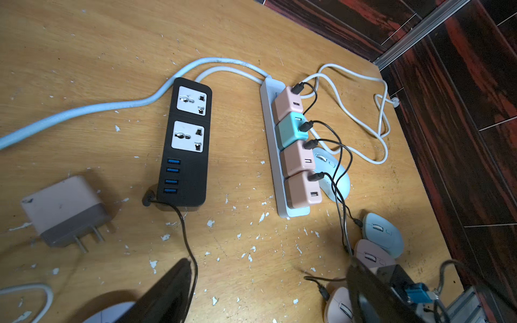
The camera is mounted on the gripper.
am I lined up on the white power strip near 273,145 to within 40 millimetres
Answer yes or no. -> yes
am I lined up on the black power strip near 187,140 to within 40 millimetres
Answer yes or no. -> no
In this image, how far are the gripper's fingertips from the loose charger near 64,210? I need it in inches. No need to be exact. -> Looks like 7 inches.
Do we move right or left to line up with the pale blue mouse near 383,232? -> Right.
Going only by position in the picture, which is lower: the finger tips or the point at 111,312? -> In the picture, the point at 111,312 appears lower than the finger tips.
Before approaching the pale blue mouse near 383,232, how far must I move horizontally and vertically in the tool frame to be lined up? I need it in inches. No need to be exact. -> Move the gripper 9 inches right and 7 inches down.
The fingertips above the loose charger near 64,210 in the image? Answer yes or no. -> No.
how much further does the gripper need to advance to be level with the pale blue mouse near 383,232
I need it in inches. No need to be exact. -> It's 7 inches.
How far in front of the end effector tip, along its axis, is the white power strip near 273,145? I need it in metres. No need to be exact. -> That'd be 0.21 metres.
